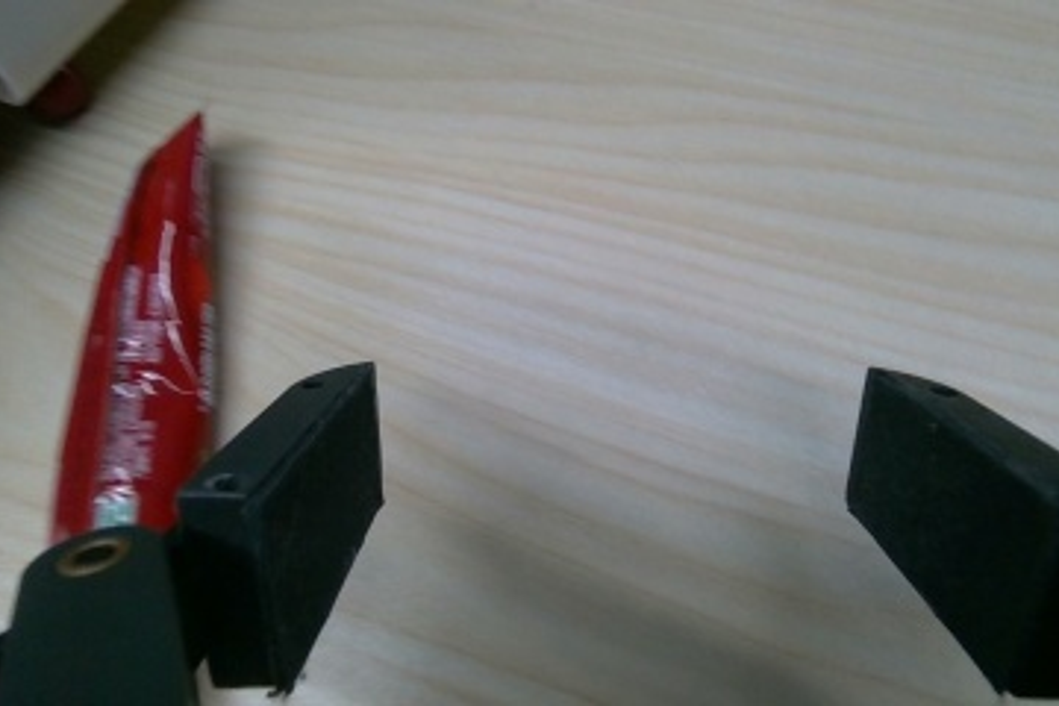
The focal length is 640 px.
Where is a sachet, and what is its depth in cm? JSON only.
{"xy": [151, 366], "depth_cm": 12.4}
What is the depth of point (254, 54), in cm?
18.2
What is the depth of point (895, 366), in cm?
12.8
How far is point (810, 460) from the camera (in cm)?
12.1
